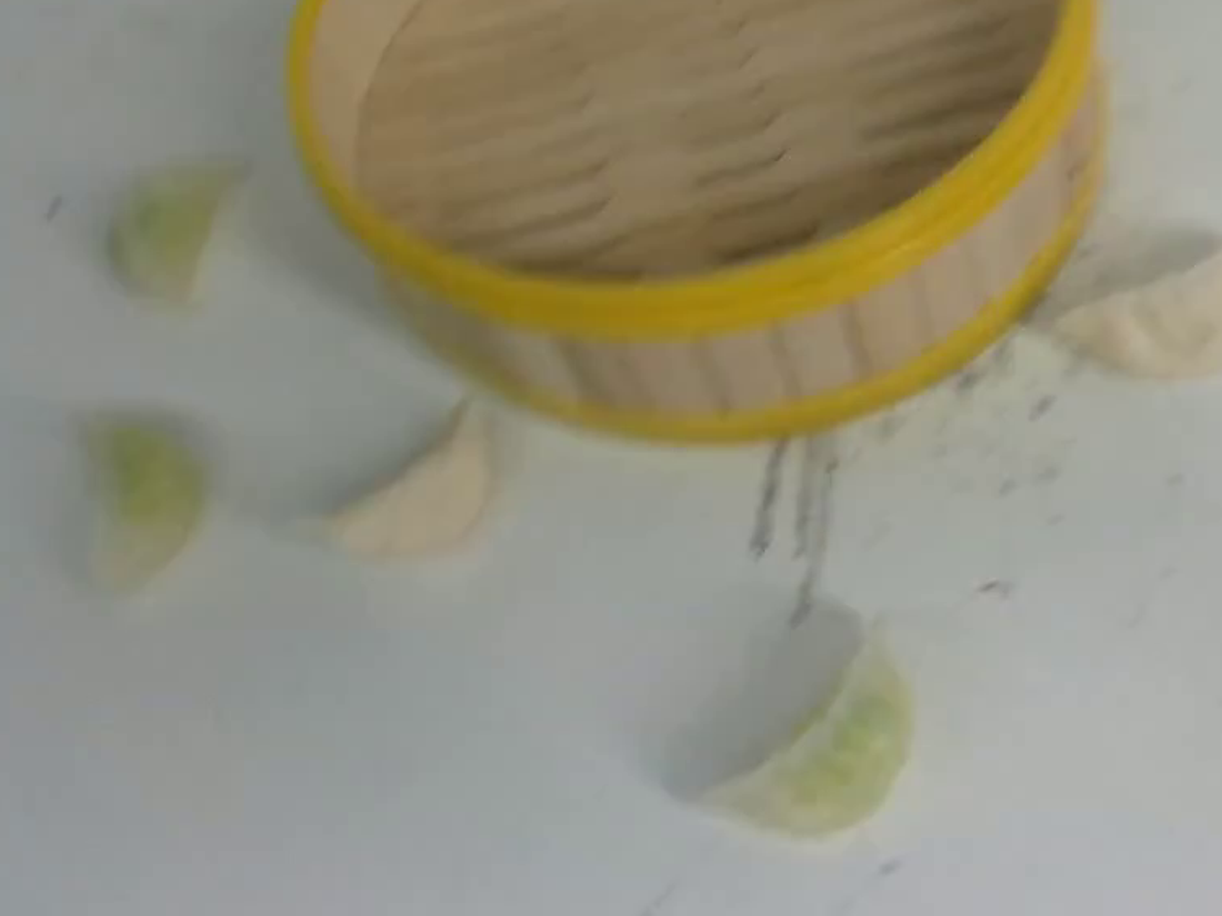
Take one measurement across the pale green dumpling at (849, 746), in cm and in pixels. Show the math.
Physical span ≈ 4.4 cm
Edges: (766, 827), (909, 689)
Span in the image = √((909 − 766)² + (827 − 689)²) = 199 px
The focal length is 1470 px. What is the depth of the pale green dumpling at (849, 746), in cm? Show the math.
Depth = focal length × physical span / span in the image = 1470 × 4.4 / 199 = 32.5 cm
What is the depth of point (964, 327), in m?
0.38
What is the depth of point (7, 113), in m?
0.53
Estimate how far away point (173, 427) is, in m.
0.43
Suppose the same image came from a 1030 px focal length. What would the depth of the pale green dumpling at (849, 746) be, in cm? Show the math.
Depth = focal length × physical span / span in the image = 1030 × 4.4 / 199 = 22.8 cm
